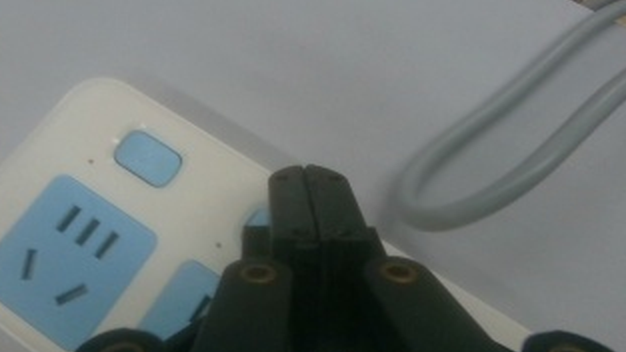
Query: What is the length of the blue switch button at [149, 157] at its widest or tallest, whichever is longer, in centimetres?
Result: 2cm
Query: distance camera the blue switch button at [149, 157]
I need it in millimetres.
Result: 120mm
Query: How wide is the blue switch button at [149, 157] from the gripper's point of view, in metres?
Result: 0.01m
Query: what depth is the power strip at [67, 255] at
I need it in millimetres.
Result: 110mm
